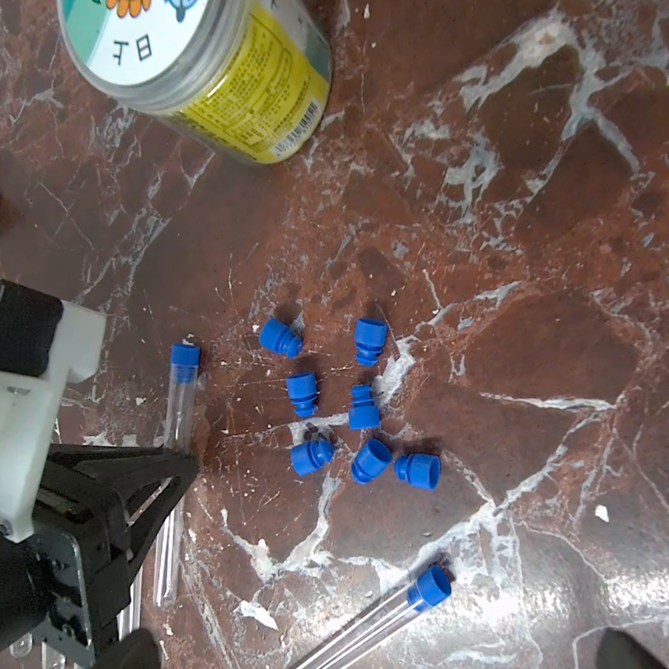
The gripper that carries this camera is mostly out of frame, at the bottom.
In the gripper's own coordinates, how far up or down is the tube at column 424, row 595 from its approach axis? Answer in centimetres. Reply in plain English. The TCP, moving up or down in the gripper's frame to center on the tube at column 424, row 595, needs to go 10.4 cm down.
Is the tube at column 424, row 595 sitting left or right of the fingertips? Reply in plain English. Confirmed: right.
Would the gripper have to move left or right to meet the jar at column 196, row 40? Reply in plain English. I'm going with left.
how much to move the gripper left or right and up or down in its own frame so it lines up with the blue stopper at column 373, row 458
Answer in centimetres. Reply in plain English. It's 0.2 cm left and 5.0 cm down in the gripper's frame.
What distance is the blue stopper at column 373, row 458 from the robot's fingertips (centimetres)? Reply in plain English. The blue stopper at column 373, row 458 is 14.1 cm away.
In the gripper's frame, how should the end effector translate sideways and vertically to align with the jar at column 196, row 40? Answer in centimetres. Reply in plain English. To center the jar at column 196, row 40 on the tool axis, the gripper moves 6.6 cm left and 11.5 cm up.
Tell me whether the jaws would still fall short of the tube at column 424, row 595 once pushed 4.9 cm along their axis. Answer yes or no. Yes.
